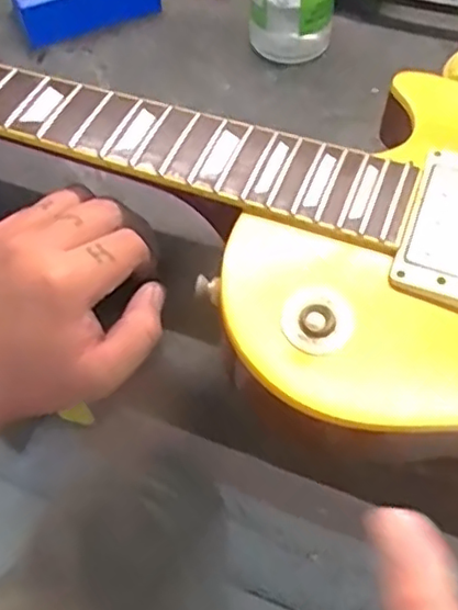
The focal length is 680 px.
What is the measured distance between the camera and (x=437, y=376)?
302 millimetres

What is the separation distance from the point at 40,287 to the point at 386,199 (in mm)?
179

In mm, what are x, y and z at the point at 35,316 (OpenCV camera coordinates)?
(-98, 5, 345)

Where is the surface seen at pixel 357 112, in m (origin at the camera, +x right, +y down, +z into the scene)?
(0.096, -0.143, 0.490)

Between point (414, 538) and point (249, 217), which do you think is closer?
point (414, 538)

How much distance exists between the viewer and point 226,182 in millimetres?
348

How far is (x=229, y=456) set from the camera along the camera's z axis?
1.23 meters

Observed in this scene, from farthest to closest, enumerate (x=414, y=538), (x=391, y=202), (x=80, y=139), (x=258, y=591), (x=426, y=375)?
(x=258, y=591)
(x=80, y=139)
(x=391, y=202)
(x=426, y=375)
(x=414, y=538)

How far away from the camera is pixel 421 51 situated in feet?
1.68

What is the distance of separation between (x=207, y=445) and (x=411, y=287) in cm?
94.6

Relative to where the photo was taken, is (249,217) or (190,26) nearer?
(249,217)

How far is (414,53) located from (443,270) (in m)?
0.27

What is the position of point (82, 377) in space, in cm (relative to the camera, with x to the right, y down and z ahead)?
(-7.6, 3.7, 35.8)

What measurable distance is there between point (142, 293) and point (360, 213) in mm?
127

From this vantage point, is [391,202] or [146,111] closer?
[391,202]

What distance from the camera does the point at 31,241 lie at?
347mm

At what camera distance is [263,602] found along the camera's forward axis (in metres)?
1.01

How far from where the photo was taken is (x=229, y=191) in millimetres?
346

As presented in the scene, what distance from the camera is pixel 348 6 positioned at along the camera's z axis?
52.9cm

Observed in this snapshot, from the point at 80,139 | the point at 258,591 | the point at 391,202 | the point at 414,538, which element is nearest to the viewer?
the point at 414,538

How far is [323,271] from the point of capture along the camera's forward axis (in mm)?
321

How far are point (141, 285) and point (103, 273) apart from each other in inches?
1.35

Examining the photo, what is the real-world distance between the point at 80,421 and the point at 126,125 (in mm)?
818
